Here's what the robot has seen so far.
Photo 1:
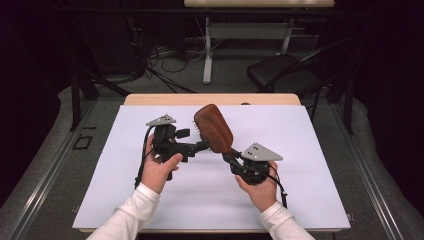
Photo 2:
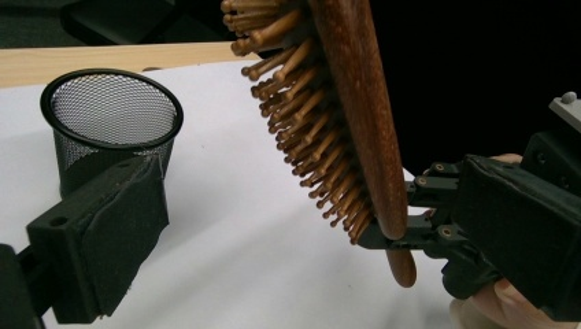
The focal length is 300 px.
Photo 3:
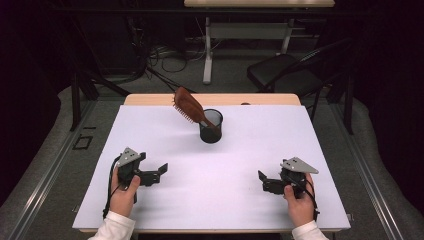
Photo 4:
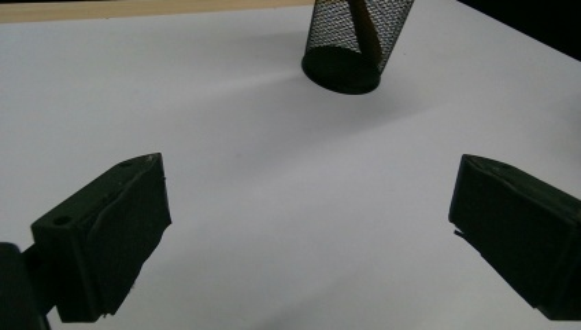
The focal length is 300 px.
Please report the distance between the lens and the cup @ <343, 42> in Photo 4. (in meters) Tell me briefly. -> Looks like 0.252 m.
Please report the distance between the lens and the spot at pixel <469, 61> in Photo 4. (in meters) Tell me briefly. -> 0.385 m.
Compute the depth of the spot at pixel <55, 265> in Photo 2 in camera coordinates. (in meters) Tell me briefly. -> 0.056 m.
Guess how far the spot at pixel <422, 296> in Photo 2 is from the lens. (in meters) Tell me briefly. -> Around 0.345 m.
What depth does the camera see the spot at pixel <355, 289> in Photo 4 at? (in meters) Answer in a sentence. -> The camera is 0.159 m from the spot at pixel <355, 289> in Photo 4.
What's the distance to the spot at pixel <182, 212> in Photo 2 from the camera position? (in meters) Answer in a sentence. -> The camera is 0.289 m from the spot at pixel <182, 212> in Photo 2.
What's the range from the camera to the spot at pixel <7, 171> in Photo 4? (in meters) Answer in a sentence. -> The spot at pixel <7, 171> in Photo 4 sits about 0.171 m away.
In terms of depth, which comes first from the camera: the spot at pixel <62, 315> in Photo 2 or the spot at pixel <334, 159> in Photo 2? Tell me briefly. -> The spot at pixel <62, 315> in Photo 2.
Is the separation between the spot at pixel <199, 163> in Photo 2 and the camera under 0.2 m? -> no
